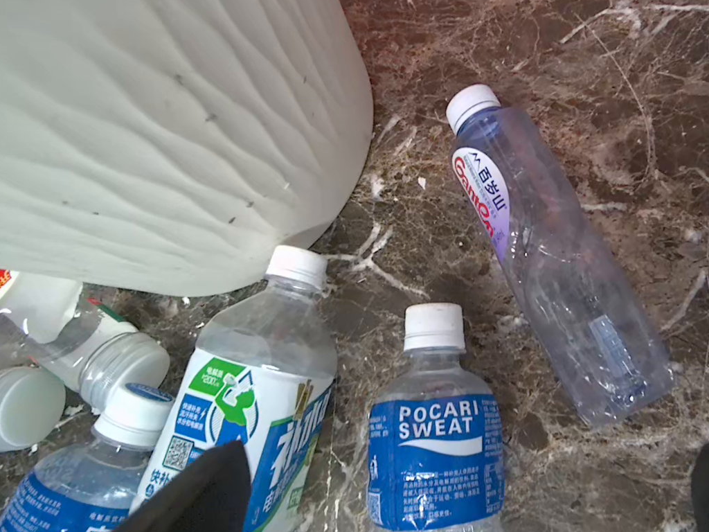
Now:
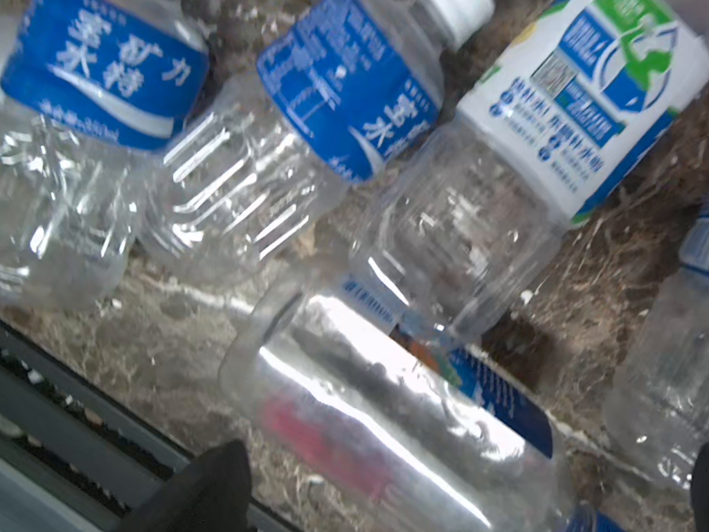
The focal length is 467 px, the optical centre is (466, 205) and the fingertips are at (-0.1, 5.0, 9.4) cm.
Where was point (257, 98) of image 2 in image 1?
out of view
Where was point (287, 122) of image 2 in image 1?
out of view
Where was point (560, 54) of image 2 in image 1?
[177, 436]
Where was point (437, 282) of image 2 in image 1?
out of view
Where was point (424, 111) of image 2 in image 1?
[117, 524]
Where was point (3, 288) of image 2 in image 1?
out of view
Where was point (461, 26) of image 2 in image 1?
[138, 436]
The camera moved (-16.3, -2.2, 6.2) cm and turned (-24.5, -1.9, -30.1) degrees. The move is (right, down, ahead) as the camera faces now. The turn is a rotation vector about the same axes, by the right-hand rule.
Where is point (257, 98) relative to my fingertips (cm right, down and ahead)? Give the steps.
Same point in image 1: out of view, so can't triangulate
Depth ≈ 17.2 cm
Right of the camera ≈ -7.7 cm
Down from the camera ≈ -3.7 cm
From the fingertips = (right, down, depth) - fingertips = (-7.7, -3.7, 17.2) - (-0.1, 5.0, 9.4) = (-7.6, -8.7, 7.8) cm
Would the fingertips close on that exact spot? no
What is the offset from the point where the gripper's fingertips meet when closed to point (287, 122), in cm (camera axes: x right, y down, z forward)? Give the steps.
Same point in image 1: out of view, so can't triangulate
Depth ≈ 16.9 cm
Right of the camera ≈ -6.5 cm
Down from the camera ≈ -2.8 cm
From the fingertips = (right, down, depth) - fingertips = (-6.5, -2.8, 16.9) - (-0.1, 5.0, 9.4) = (-6.4, -7.8, 7.5) cm
Would the fingertips close on that exact spot? no
